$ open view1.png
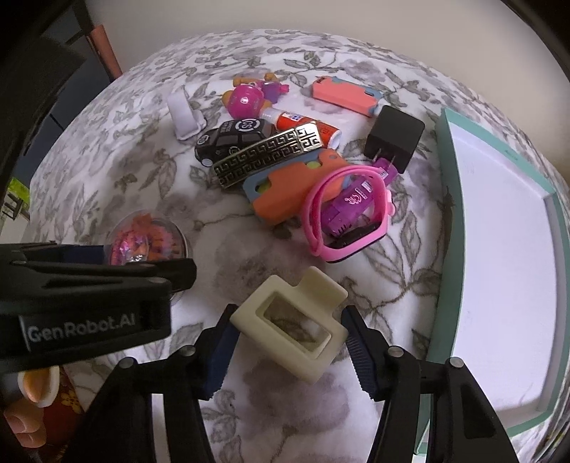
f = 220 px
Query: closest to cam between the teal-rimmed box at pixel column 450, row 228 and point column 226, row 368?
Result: point column 226, row 368
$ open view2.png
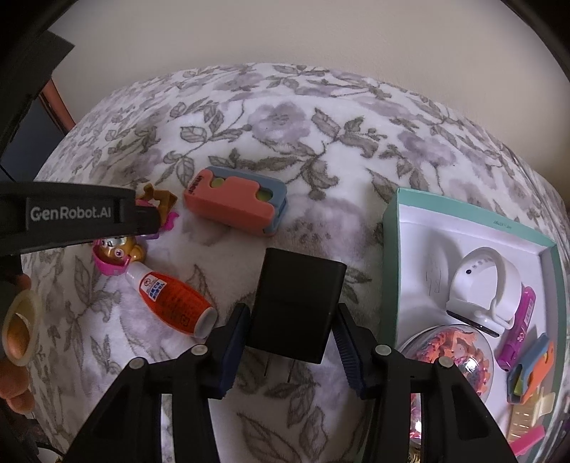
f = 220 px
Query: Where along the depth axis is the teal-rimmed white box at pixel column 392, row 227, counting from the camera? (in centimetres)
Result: 12.0 centimetres
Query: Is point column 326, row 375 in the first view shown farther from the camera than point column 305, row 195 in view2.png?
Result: no
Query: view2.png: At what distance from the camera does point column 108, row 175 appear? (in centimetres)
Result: 19.2 centimetres
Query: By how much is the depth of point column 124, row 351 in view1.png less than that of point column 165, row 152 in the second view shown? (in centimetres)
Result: 7.2 centimetres
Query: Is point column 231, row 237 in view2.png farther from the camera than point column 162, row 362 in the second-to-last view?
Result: yes
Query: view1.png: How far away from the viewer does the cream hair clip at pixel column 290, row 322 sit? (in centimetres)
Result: 12.6 centimetres
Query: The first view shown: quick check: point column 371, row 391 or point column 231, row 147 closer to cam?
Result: point column 371, row 391
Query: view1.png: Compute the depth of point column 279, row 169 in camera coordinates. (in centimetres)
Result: 14.0 centimetres
